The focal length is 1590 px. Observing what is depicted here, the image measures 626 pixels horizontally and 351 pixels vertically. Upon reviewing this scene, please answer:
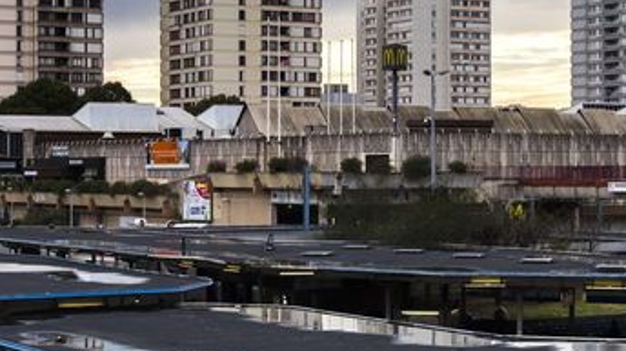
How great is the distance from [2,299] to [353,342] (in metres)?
7.88

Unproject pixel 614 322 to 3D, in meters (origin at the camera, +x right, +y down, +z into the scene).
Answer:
(7.74, 3.80, 40.69)

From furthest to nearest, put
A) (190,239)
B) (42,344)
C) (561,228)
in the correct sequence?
(561,228) → (190,239) → (42,344)

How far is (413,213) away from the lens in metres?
62.2

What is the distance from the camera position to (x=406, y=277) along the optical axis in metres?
40.5

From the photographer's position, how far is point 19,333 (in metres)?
26.7

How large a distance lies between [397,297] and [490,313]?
9.69 meters

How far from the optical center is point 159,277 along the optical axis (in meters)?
36.5

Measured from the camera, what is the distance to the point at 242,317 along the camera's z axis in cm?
2939

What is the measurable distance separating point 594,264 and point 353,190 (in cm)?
3606

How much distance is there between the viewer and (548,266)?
4219 cm

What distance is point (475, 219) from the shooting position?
63.8 m

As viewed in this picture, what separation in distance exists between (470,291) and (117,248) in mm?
11214

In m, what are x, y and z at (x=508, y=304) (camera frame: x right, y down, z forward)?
(7.14, 4.72, 57.97)

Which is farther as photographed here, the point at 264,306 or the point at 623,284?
the point at 623,284

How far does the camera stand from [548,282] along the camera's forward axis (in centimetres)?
3856

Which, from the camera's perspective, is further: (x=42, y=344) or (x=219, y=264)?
(x=219, y=264)

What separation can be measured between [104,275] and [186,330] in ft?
34.1

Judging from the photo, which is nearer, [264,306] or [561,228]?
[264,306]

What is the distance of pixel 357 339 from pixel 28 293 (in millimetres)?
7979

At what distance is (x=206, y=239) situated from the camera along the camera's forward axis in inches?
2452

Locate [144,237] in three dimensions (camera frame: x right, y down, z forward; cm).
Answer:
(-674, 247, 6453)

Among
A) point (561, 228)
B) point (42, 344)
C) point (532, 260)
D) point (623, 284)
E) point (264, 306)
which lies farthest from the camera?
point (561, 228)
